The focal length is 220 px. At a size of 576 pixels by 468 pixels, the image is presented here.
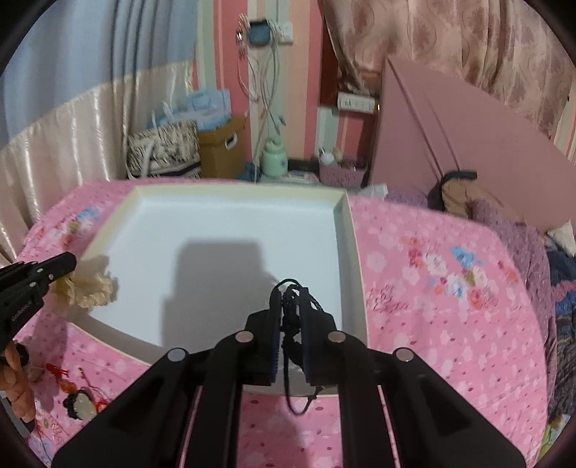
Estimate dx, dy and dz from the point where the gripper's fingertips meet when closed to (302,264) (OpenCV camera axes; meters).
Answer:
(0.014, -0.007, 0.111)

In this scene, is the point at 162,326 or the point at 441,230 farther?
the point at 441,230

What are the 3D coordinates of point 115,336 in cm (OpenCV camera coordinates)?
(-18.0, 10.4, 16.1)

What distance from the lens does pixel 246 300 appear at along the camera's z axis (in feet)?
0.680

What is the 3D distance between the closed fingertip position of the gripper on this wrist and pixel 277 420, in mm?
108

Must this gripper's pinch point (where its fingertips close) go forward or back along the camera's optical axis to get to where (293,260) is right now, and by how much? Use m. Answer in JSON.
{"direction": "forward", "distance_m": 0.114}

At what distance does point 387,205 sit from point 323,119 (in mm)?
655

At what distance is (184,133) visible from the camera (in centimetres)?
55.6

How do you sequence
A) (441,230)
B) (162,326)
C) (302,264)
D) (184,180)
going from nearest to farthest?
(162,326) < (302,264) < (441,230) < (184,180)

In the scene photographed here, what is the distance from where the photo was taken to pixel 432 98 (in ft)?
1.825

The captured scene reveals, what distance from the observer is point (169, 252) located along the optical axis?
0.801 feet

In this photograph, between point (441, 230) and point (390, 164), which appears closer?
point (441, 230)

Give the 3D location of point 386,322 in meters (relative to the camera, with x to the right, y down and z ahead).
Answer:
(0.092, 0.081, 0.184)

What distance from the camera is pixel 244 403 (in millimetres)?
139

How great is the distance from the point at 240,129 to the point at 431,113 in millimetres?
757

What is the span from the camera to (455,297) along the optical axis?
0.630 feet

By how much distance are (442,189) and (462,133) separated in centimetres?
25.5

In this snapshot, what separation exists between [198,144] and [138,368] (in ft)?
2.252

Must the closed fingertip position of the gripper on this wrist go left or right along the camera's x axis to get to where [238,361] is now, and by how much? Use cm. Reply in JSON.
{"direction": "left", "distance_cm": 1.7}

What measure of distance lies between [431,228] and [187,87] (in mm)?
1047

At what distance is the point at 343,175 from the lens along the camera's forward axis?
83.3cm

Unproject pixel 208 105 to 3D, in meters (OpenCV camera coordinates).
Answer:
(-0.325, -0.530, 0.744)

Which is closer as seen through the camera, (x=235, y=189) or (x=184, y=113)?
(x=235, y=189)

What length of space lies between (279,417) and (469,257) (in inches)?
12.04

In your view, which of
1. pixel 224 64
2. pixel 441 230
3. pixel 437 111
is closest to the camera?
pixel 441 230

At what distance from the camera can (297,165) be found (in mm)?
939

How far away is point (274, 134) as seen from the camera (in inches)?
34.49
